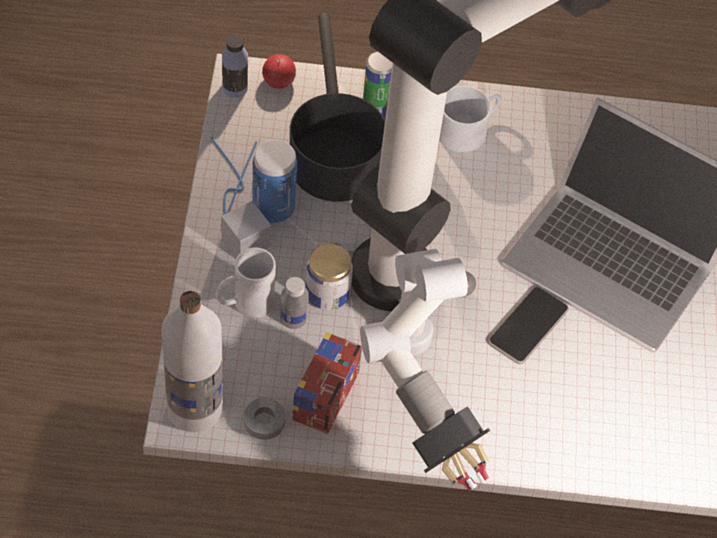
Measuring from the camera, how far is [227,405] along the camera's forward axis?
2621 mm

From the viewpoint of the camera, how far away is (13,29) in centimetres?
393.1

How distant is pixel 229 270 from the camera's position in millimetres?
2769

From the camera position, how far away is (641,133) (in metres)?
2.78

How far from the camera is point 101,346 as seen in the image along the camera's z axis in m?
3.44

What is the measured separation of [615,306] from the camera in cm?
276.0

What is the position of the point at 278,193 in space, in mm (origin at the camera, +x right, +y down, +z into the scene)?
(-134, -127, 2757)

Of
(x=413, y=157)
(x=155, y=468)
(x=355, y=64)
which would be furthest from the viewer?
(x=355, y=64)

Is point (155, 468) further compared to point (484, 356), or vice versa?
point (155, 468)

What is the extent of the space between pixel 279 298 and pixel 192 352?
1.215ft

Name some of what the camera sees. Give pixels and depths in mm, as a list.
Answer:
- block (246, 229): 2745 mm

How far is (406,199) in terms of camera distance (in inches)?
99.74

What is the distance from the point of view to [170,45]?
393.2 cm

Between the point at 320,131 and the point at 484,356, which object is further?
the point at 320,131

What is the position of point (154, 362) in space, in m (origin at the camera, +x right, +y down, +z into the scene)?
(-0.424, 0.195, 3.427)

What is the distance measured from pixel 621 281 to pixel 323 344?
54.4 cm

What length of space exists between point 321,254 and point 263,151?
0.671 ft

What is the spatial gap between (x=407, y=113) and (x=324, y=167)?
0.44m
